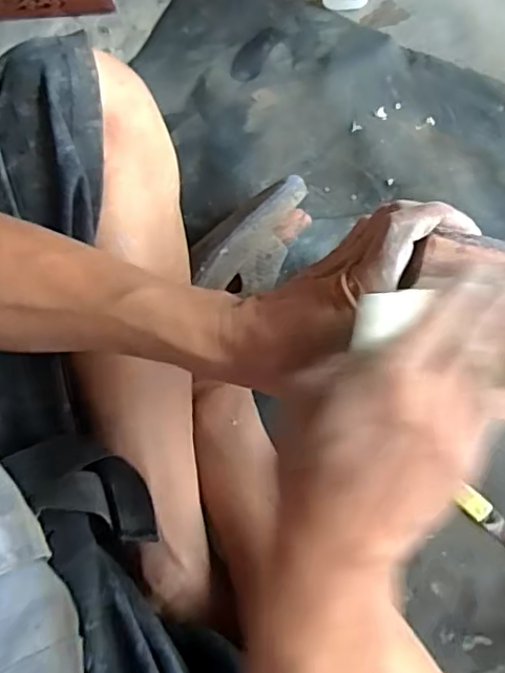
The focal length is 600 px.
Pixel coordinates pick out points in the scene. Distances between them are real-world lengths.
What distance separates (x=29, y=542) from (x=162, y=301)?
131mm

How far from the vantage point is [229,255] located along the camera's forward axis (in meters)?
0.498

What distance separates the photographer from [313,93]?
59.6 centimetres

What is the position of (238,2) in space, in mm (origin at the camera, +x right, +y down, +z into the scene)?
(-15, -380, 626)

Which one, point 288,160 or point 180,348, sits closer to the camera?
point 180,348

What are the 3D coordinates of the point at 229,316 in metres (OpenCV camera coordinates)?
(-0.011, -0.016, 0.345)

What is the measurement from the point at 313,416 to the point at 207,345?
0.090m

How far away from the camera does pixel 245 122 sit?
596 mm

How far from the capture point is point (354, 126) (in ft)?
1.934

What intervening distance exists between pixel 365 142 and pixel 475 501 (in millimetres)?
358

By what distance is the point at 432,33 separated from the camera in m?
0.606

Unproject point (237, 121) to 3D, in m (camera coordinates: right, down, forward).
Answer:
(-0.014, -0.227, 0.596)

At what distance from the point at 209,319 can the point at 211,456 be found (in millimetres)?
205

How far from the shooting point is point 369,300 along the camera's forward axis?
280mm

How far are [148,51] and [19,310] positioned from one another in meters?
0.403

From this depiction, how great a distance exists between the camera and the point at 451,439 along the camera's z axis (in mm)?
276

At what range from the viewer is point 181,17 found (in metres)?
0.630

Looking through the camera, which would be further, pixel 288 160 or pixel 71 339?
pixel 288 160

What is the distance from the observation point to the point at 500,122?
1.937ft

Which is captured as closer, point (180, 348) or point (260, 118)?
point (180, 348)

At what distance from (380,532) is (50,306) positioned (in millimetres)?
209
